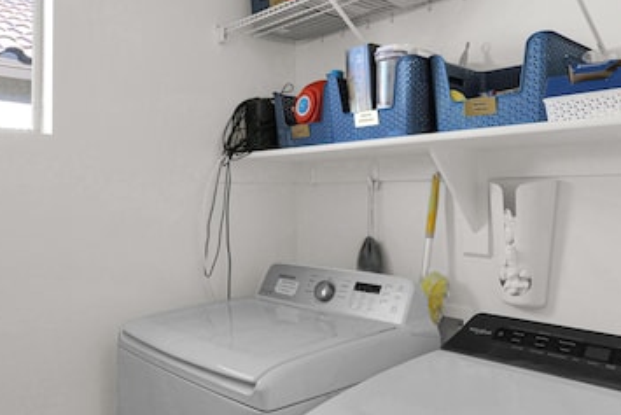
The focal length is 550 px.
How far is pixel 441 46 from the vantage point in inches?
75.7

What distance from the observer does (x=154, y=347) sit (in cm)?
155

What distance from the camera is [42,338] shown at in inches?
64.6

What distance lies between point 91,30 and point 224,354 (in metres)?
1.14

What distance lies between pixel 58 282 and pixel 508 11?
1.64 metres

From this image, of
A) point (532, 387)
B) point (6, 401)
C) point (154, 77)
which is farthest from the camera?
point (154, 77)

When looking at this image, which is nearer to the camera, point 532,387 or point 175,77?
point 532,387

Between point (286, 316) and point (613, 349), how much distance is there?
0.88m

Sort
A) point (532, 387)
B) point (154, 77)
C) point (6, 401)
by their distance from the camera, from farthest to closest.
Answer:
1. point (154, 77)
2. point (6, 401)
3. point (532, 387)

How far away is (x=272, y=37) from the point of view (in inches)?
89.7

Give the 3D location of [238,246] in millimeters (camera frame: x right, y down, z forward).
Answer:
(-292, 153, 2169)

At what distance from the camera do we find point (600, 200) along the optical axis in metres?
1.58

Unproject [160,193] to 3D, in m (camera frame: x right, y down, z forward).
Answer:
(-0.54, -0.05, 1.93)

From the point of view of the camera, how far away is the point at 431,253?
1922mm

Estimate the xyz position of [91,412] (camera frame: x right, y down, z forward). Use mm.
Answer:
(-722, 673, 1747)

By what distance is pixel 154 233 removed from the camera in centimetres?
191

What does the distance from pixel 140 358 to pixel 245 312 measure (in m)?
0.38

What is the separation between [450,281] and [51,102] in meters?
1.42

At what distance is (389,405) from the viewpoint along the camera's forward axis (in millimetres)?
1155

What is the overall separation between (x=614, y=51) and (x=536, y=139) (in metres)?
0.32

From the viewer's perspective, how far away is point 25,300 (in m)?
1.60

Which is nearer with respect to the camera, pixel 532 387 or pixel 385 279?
pixel 532 387

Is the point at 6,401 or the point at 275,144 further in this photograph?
the point at 275,144
